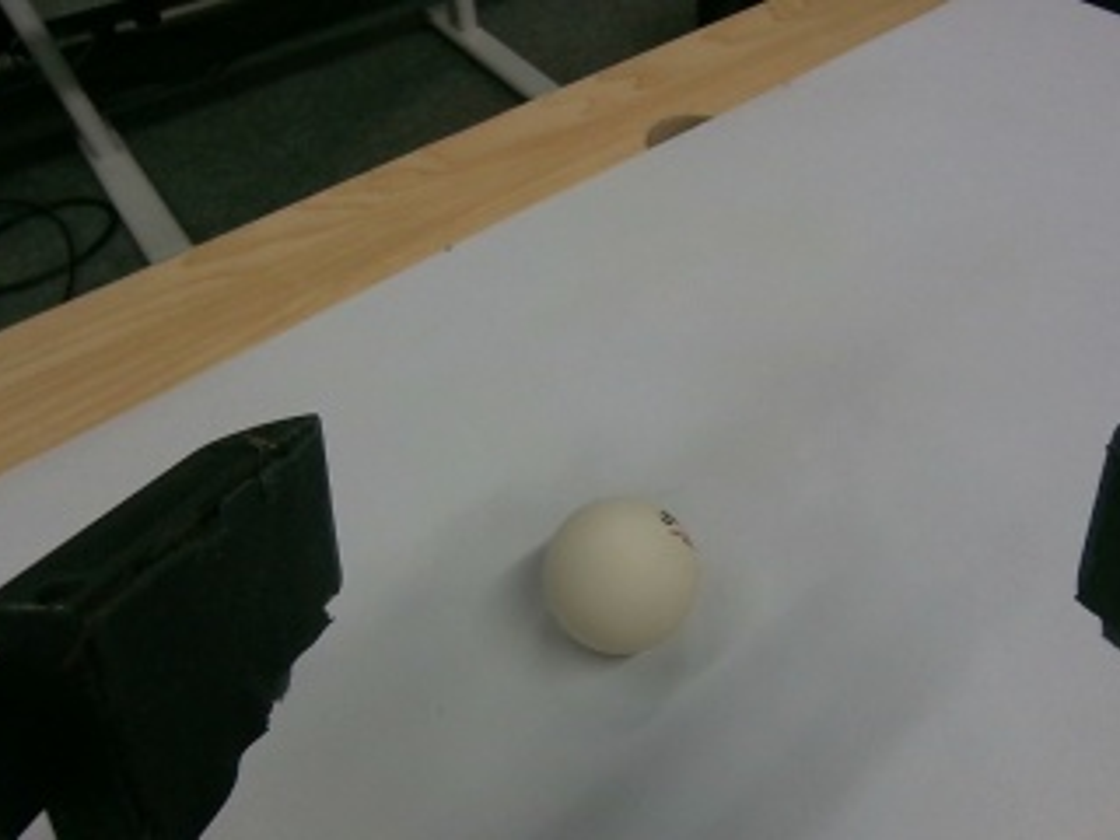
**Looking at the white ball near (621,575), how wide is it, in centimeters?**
about 3.9 cm

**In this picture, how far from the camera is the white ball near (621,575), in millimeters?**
about 179 mm

